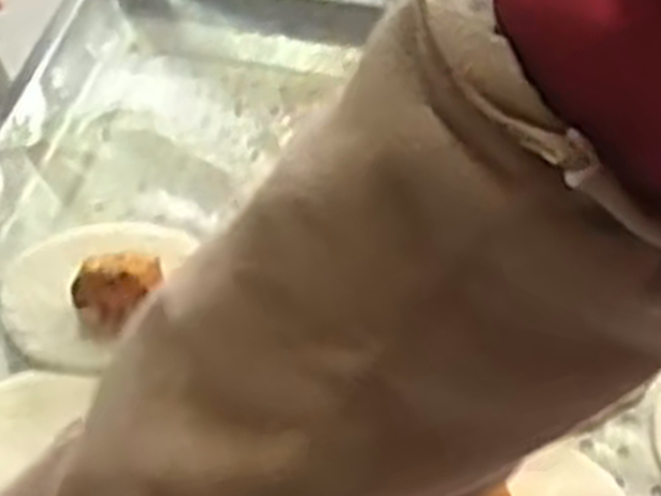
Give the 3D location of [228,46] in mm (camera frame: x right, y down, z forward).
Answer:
(-57, -116, 681)

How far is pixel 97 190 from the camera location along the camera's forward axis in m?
0.627

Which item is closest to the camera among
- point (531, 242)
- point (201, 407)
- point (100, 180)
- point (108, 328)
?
point (531, 242)

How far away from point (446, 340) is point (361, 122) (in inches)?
2.18

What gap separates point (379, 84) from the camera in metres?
0.275

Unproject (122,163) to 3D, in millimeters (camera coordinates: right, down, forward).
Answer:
(-110, -45, 636)

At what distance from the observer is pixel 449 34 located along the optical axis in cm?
26.4

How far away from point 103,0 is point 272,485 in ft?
1.590

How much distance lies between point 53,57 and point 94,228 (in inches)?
4.88

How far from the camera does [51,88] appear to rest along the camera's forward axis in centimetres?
66.9

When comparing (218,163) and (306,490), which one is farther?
(218,163)

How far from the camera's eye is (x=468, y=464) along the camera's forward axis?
28.6 centimetres

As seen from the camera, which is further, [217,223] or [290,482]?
[217,223]

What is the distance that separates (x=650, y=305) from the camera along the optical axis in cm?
27.1

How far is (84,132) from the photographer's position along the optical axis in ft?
2.142

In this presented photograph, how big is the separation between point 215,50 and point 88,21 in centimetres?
7.5

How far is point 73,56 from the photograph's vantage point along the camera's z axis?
683mm

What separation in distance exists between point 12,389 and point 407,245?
347mm

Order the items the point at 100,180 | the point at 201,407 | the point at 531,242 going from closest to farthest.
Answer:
1. the point at 531,242
2. the point at 201,407
3. the point at 100,180

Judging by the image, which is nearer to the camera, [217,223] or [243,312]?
[243,312]

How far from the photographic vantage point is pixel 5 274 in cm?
59.6

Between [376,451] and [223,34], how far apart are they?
0.448 m

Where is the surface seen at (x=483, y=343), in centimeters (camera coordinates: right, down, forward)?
(3.6, 2.3, 27.0)
